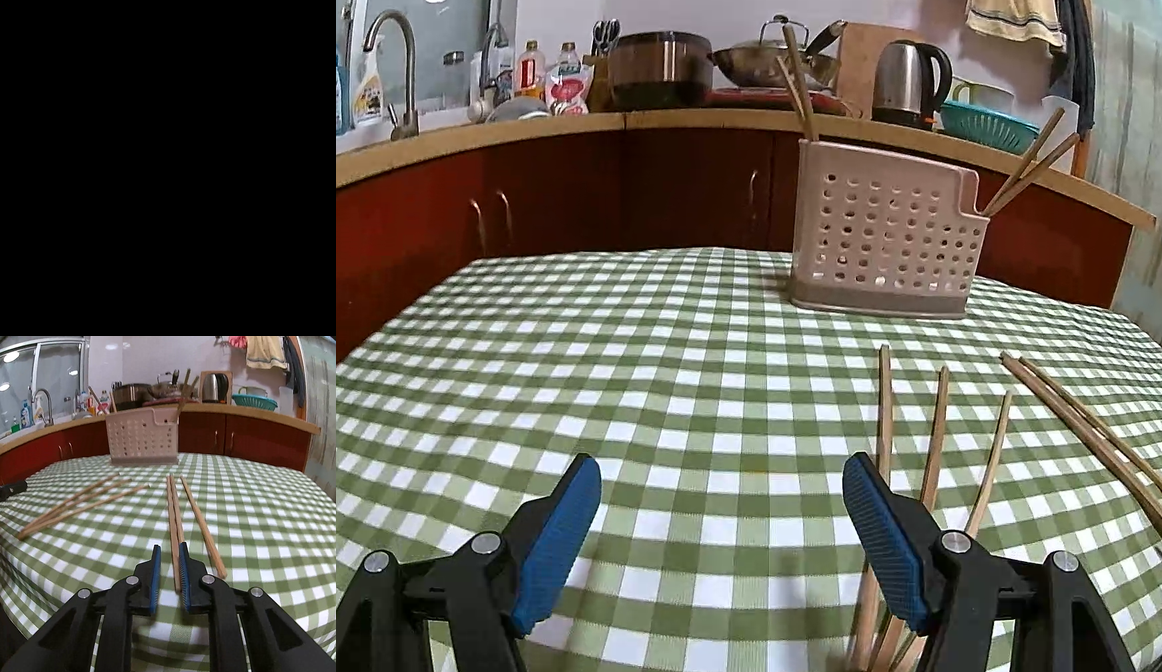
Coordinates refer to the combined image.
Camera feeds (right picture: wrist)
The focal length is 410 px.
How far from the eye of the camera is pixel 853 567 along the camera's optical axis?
0.149m

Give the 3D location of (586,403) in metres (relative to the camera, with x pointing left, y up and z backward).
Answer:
(0.097, -0.039, -0.231)

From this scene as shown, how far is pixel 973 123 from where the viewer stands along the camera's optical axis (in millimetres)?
790

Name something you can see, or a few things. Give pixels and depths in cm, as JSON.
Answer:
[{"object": "checked cloth", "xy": [590, 359], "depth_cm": 27.4}, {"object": "holder", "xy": [883, 237], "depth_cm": 33.3}]

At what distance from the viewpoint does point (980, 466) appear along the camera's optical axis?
20.2cm

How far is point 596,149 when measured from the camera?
30.11 inches

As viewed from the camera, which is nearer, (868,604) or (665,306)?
(868,604)

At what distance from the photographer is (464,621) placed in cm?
4.4

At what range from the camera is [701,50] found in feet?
2.946

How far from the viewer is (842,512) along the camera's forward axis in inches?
6.87

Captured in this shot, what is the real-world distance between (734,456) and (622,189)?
0.844 metres

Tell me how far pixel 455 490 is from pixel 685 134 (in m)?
0.800

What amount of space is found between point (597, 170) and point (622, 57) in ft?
1.160

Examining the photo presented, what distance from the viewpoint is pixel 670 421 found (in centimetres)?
22.4

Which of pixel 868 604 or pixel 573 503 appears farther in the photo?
pixel 868 604

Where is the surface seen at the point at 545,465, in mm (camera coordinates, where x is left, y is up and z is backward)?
(102, -64, -183)

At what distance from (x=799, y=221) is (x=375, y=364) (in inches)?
15.46

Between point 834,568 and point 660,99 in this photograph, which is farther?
point 660,99
